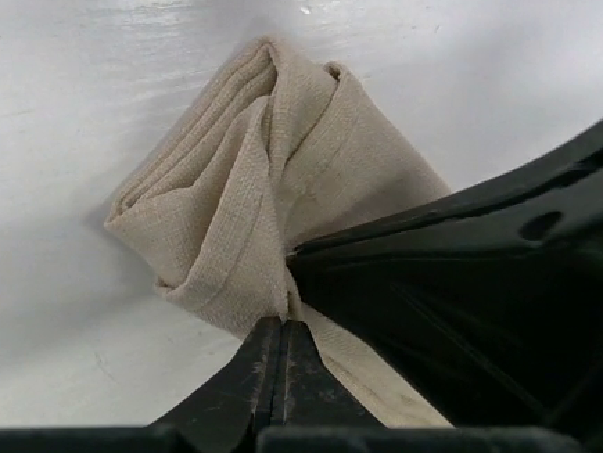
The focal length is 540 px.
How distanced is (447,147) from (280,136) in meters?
0.09

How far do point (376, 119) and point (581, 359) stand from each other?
0.09 metres

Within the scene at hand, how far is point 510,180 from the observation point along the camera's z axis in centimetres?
12.5

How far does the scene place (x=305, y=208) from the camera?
0.17 m

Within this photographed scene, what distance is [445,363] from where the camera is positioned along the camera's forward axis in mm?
131

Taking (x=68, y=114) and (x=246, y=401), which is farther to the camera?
(x=68, y=114)

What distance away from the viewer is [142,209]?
0.14 m

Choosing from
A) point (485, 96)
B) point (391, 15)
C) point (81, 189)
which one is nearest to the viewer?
point (81, 189)

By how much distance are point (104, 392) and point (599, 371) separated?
14.0 centimetres

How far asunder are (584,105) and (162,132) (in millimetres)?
184

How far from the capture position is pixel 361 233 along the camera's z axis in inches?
5.70

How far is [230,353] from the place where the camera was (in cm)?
18.7

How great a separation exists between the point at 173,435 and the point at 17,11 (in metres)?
0.13

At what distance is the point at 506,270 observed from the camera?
106mm

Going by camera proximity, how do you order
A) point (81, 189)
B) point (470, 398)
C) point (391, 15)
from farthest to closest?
point (391, 15), point (81, 189), point (470, 398)

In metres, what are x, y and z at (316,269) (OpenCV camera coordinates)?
(0.004, 0.012, 0.146)

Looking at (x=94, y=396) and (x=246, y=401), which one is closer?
(x=246, y=401)

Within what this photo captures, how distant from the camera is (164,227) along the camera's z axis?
0.14 metres

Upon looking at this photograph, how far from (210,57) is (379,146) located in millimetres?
55

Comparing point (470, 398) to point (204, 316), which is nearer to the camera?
point (470, 398)

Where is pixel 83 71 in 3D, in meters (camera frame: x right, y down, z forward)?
(-0.056, -0.040, 0.143)

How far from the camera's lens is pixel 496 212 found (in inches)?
4.64

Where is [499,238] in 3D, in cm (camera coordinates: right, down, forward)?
(3.9, 0.3, 10.7)
